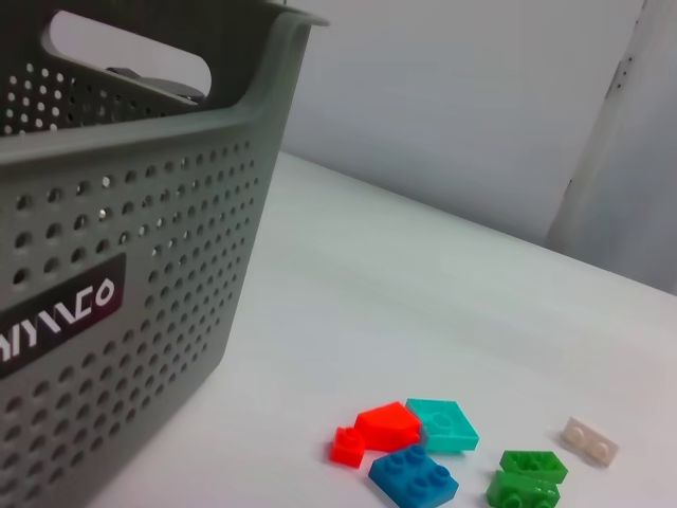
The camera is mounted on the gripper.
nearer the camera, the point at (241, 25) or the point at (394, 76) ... point at (241, 25)
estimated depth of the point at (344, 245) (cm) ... 60
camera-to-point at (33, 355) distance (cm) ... 18
